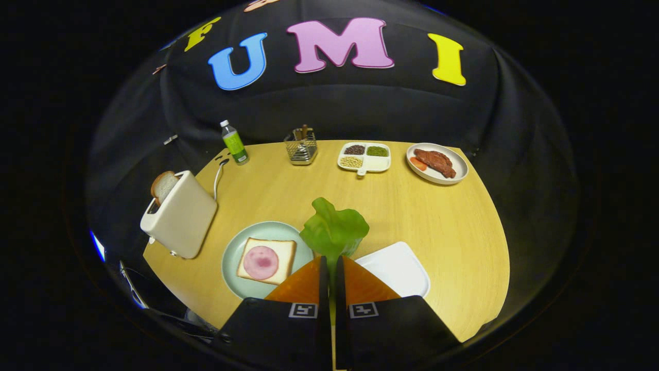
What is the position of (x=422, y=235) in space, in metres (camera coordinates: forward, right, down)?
(0.308, 0.184, 0.103)

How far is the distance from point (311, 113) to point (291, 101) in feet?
0.35

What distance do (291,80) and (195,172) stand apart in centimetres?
91.8

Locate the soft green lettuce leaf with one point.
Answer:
[334,229]

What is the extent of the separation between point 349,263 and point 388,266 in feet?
0.60

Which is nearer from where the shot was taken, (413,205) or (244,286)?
(244,286)

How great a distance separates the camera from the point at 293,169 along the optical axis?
0.55m

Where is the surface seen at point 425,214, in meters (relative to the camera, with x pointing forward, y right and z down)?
(0.347, 0.211, 0.059)

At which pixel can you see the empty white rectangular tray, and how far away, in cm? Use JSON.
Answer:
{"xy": [401, 268], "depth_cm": 25.8}

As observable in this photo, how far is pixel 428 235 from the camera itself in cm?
30.4

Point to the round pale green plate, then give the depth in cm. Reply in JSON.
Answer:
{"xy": [234, 247], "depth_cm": 31.1}

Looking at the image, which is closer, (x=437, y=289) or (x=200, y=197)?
(x=437, y=289)

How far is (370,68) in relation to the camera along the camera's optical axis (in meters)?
0.44

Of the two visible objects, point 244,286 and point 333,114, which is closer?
point 244,286

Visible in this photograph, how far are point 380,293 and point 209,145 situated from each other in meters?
1.16

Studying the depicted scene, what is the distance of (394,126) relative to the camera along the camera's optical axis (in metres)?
0.62

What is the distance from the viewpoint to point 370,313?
5.8cm

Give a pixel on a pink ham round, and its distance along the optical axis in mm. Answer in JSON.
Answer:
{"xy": [266, 260], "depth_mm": 273}

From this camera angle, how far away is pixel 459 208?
34.1 centimetres

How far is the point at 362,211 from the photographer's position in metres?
0.38

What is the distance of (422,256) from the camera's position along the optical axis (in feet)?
0.89
